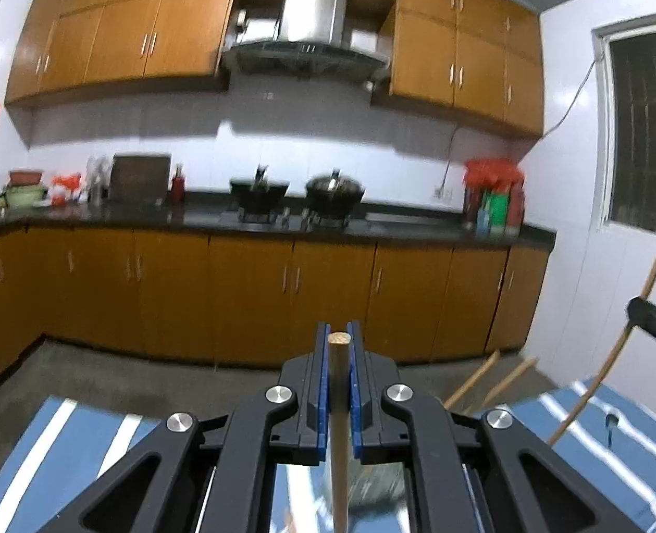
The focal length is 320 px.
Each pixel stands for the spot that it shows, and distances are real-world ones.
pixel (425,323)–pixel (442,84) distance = 1.3 m
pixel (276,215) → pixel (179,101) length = 1.0 m
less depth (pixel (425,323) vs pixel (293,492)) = Pixel (293,492)
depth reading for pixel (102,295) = 1.3 m
